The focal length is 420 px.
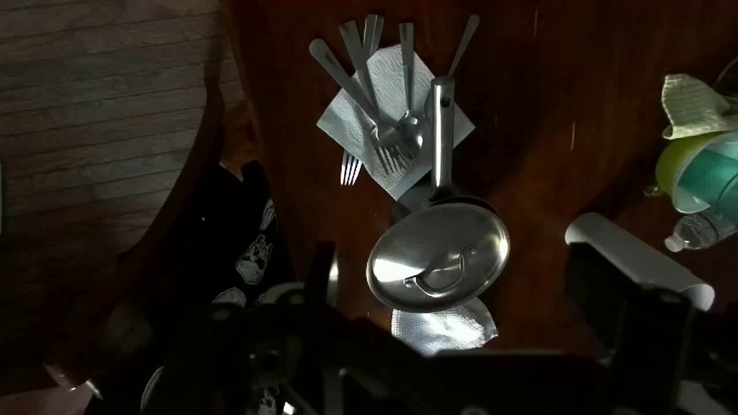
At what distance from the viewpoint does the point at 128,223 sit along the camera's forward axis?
1.34 meters

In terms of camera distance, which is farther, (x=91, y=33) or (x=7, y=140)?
(x=7, y=140)

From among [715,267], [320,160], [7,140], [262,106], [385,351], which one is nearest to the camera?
[385,351]

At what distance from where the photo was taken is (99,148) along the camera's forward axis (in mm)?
1212

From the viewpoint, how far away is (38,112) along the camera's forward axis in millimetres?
1131

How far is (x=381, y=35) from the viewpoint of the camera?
1.570 feet

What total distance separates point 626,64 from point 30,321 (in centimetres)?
183.1

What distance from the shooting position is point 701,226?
73.6cm

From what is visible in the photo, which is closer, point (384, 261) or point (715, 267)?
point (384, 261)

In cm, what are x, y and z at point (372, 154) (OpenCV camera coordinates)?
(0.0, -7.0, 53.1)

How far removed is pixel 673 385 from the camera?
0.08 m

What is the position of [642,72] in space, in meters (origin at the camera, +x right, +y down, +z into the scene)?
(0.376, -0.192, 0.589)

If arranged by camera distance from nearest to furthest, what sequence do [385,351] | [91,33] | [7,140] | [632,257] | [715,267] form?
[385,351]
[632,257]
[715,267]
[91,33]
[7,140]

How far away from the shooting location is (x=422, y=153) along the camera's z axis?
1.825 feet

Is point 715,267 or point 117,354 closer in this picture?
point 117,354

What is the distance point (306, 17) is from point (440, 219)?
0.899 ft

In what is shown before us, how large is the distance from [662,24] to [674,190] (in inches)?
9.52

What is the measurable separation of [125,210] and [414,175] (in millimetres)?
1118

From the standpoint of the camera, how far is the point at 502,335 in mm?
805

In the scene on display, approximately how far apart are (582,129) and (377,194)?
31.3 cm

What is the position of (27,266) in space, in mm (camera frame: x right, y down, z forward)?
(-1093, 177, 1340)

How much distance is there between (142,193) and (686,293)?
1.36m

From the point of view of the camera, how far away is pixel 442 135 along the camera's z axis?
45.1cm
